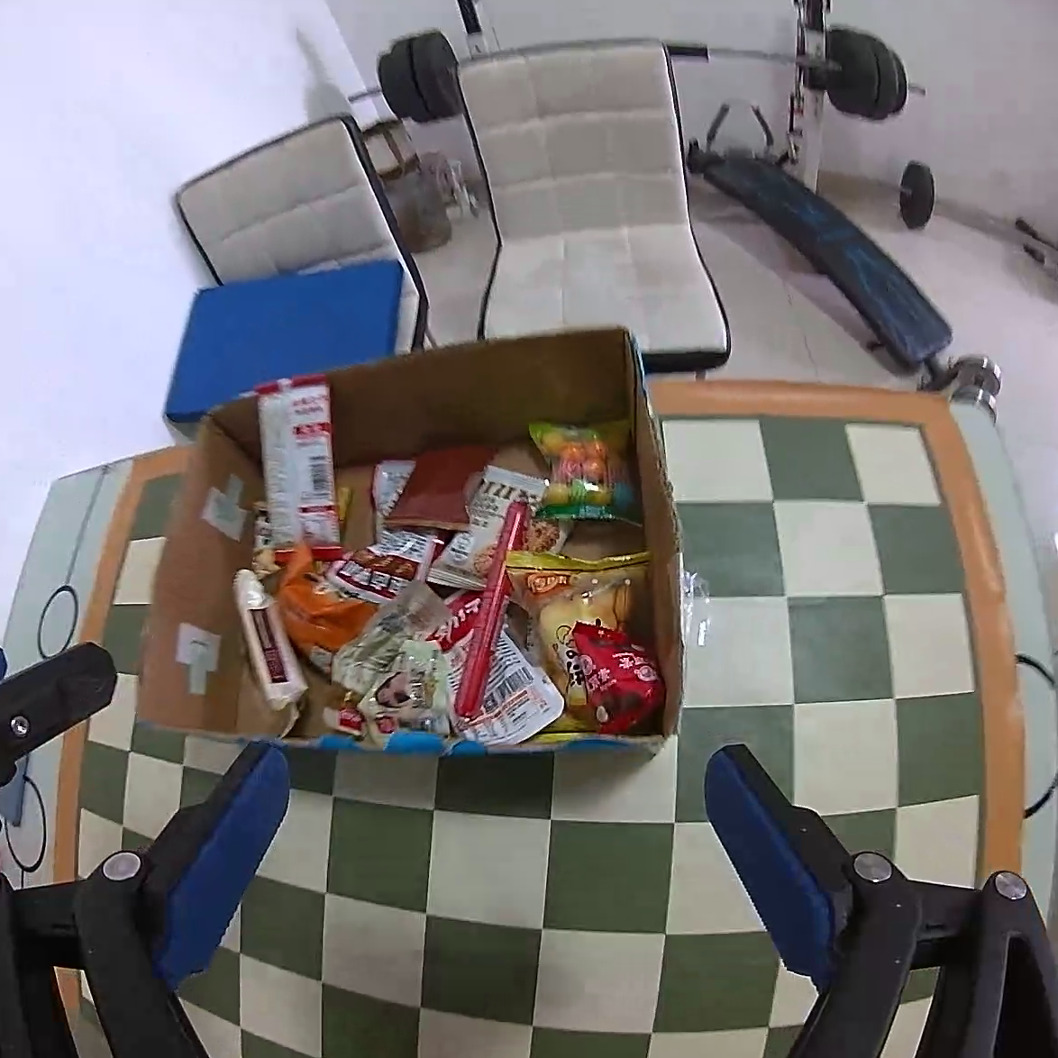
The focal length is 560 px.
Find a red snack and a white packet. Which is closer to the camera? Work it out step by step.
Red snack: at (621, 673), depth ~ 30.1 cm
White packet: at (465, 563), depth ~ 38.8 cm
Depths: 30.1 < 38.8
Answer: red snack
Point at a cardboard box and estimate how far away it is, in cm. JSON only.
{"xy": [396, 408], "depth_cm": 40.5}
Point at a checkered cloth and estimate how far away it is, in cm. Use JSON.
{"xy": [496, 953], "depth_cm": 32.4}
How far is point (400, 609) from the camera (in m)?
0.37
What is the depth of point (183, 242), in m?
0.80
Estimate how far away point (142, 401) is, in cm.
79.1
